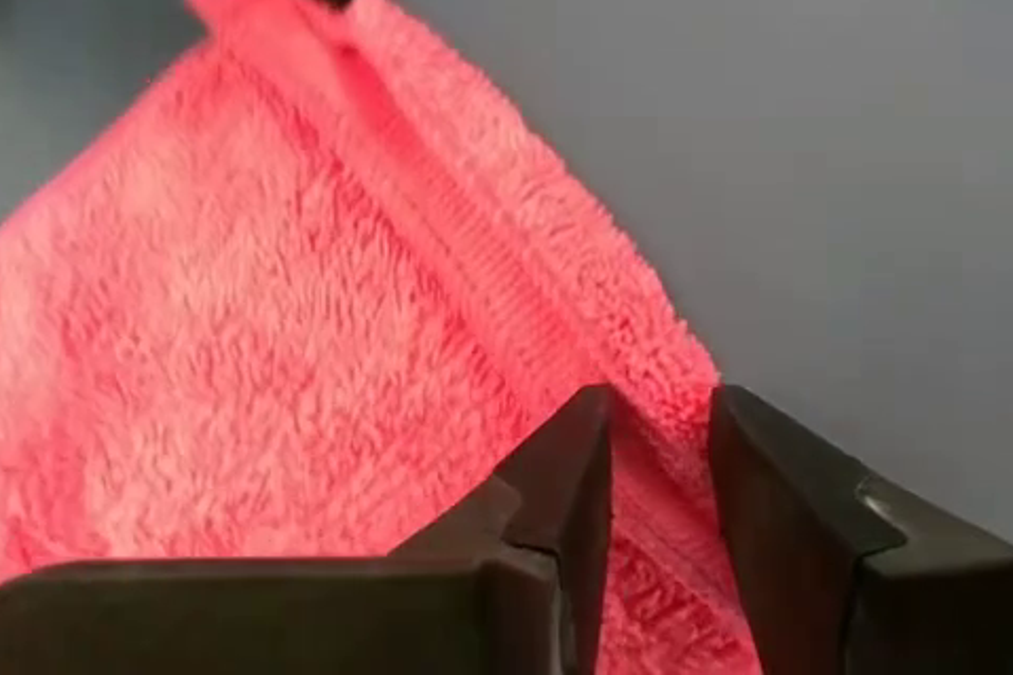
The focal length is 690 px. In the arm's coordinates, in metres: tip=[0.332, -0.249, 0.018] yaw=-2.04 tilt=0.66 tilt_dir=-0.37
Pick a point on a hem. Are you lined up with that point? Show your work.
Hem: pixel (546, 316)
Where the gripper would land if lowered vertically: (659, 424)
Gap right in the picture: about -0.019 m
Gap up in the picture: about 0.020 m
Picture right, in the arm's axes = (cos(yaw), sin(yaw)) = (cos(-2.04), sin(-2.04)) = (-0.452, -0.892)
Picture up, in the arm's axes = (-sin(yaw), cos(yaw)) = (0.892, -0.452)
Move = gap right * picture right + gap up * picture up = -0.019 * (-0.452, -0.892) + 0.020 * (0.892, -0.452) = (0.026, 0.008) m
Goal = tip + move = (0.332, -0.249) + (0.026, 0.008) = (0.358, -0.241) m
Length of the move = sqrt(0.026^2 + 0.008^2) = 0.027 m
Lined up (within 0.02 m)? 0.027 >= 0.02, so no
